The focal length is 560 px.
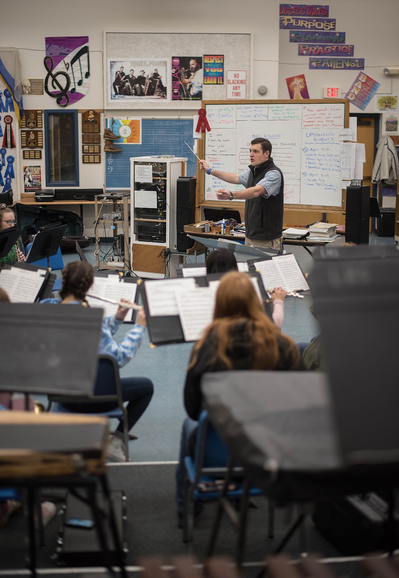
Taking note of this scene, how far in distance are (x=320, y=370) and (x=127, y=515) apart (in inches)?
48.4

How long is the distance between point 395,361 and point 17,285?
8.50 ft

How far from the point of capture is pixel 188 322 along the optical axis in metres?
2.86

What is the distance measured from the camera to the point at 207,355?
7.27 feet

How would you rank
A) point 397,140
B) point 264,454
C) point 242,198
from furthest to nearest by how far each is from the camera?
point 397,140, point 242,198, point 264,454

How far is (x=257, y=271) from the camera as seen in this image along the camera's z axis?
345 centimetres

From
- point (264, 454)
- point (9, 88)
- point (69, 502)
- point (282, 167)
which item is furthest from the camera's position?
point (9, 88)

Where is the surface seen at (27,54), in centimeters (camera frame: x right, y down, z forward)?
(-277, -378, 899)

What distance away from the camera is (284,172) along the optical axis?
22.4 feet

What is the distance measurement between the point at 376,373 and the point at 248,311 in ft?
3.06

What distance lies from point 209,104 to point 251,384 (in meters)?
5.92

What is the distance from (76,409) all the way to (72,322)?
0.93m

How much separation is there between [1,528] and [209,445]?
1097mm

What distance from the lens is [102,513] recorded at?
5.49 feet

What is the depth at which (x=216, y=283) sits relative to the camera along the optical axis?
302cm

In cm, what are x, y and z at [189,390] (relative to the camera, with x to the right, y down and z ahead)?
(-4, 42, 231)

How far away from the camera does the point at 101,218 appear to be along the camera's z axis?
25.2 ft

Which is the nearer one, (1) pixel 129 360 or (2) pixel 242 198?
(1) pixel 129 360

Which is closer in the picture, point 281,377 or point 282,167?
point 281,377

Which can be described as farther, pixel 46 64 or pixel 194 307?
pixel 46 64

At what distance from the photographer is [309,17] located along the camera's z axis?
9891 millimetres

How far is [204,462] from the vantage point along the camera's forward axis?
218cm

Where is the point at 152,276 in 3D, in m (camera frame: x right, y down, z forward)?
(-0.62, -0.17, 7.42)
